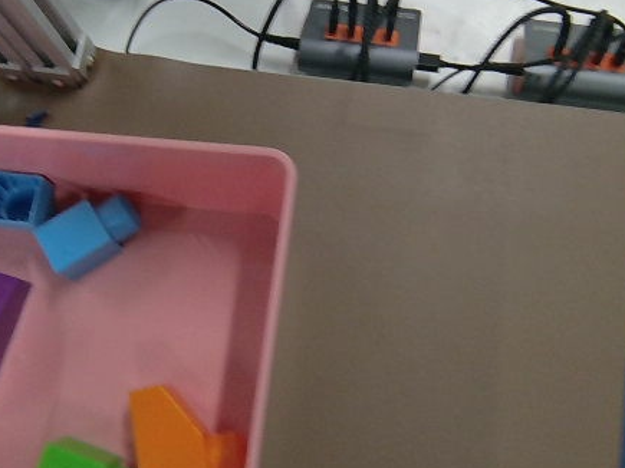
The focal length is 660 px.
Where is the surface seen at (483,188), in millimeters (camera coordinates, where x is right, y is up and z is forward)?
(106, 28, 422)

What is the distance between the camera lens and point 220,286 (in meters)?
0.41

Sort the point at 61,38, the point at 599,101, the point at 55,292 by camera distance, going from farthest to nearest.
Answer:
the point at 599,101 → the point at 55,292 → the point at 61,38

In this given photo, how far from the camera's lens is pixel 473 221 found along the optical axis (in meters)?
0.42

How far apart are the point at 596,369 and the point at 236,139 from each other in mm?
256

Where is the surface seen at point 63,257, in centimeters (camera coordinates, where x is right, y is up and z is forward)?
(-14.9, -1.4, 38.7)

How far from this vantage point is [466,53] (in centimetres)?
55.8

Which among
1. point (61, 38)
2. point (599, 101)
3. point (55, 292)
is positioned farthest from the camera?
point (599, 101)

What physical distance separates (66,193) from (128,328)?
9.6cm

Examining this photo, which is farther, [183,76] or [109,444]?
[183,76]

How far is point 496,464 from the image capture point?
1.268 feet

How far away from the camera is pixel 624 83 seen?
49.7 centimetres

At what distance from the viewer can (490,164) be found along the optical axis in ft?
1.40

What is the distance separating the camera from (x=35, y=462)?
15.35 inches

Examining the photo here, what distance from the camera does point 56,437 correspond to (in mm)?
393

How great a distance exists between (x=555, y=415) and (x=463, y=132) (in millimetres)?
177

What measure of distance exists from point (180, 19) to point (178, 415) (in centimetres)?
36.4

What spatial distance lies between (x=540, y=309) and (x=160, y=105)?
0.894 ft

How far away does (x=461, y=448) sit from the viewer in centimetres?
38.8

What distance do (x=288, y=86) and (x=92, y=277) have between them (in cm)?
17.9

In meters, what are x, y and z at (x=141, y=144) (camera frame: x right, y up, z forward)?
(-0.084, 0.044, 0.318)

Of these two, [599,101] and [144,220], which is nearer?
[144,220]
